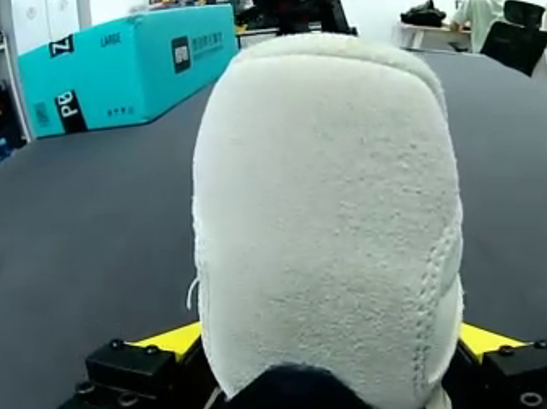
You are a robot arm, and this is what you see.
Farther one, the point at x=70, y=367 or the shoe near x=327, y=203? the point at x=70, y=367
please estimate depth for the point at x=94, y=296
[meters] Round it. 0.18 meters
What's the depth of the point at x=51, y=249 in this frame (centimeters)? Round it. 23 centimeters
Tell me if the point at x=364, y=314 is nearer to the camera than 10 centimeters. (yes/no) yes
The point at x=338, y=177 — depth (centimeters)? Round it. 7 centimeters
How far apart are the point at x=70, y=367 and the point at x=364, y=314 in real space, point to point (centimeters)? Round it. 16 centimeters
